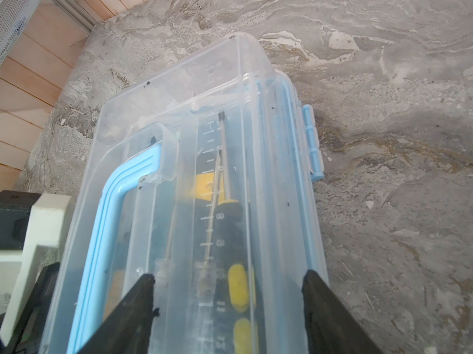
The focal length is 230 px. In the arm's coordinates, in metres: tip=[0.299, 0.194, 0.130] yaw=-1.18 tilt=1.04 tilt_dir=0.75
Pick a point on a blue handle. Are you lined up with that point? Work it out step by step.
Blue handle: pixel (143, 164)
Going straight down, the gripper lands at: (296, 283)
Offset right in the image: about -0.066 m
Offset up in the image: about 0.071 m
Image right, in the arm's axes = (cos(yaw), sin(yaw)) = (cos(-1.18), sin(-1.18)) = (0.381, -0.925)
Image up, in the arm's axes = (-sin(yaw), cos(yaw)) = (0.925, 0.381)
Move = offset right * image right + offset up * image up = -0.066 * (0.381, -0.925) + 0.071 * (0.925, 0.381) = (0.041, 0.088) m
Target = tip + move = (0.299, 0.194) + (0.041, 0.088) = (0.340, 0.282) m
Distance to move = sqrt(0.041^2 + 0.088^2) = 0.097 m
Lined up (within 0.02 m)? 0.097 >= 0.02, so no
